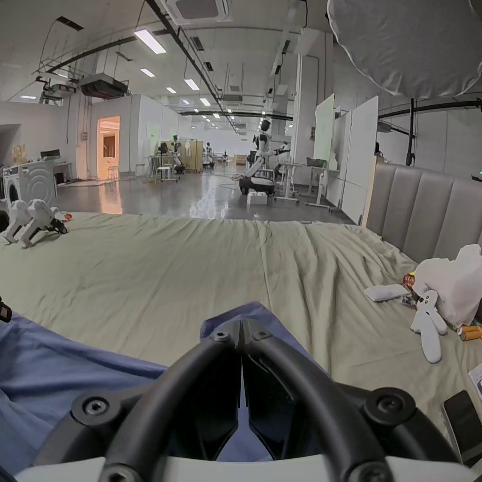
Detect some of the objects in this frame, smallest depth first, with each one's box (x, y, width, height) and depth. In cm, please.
white board: [341, 97, 37, 126], 245.9 cm
white board: [325, 112, 27, 95], 313.4 cm
white board: [313, 94, 22, 67], 336.7 cm
ceiling air conditioner: [79, 73, 49, 27], 417.6 cm

